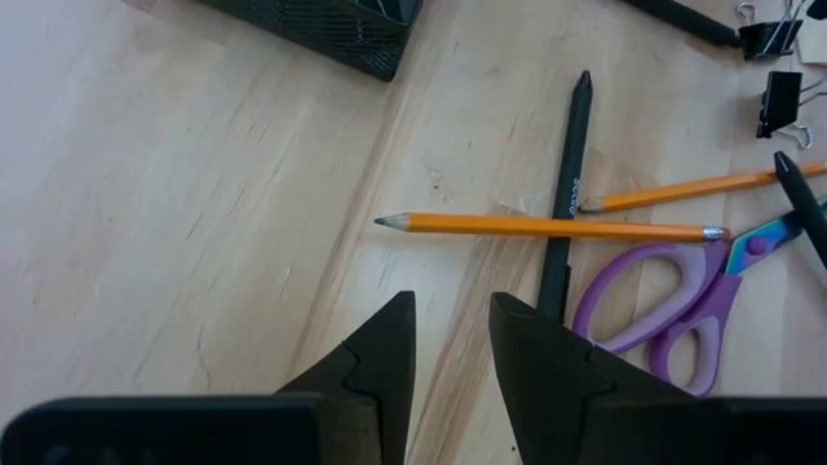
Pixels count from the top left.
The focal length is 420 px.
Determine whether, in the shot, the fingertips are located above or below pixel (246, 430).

In the shot, the fingertips are above pixel (246, 430).

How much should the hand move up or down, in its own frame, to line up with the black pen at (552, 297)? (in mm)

Move 33 mm down.

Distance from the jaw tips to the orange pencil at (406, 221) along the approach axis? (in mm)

I'd say 55 mm.

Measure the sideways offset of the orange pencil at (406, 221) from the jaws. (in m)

0.014 m to the left or so.

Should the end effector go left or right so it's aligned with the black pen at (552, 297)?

It's right for the black pen at (552, 297).

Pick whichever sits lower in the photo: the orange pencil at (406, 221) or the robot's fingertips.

In the photo, the robot's fingertips appear lower than the orange pencil at (406, 221).

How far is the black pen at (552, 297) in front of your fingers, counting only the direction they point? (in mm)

68 mm in the pointing direction.

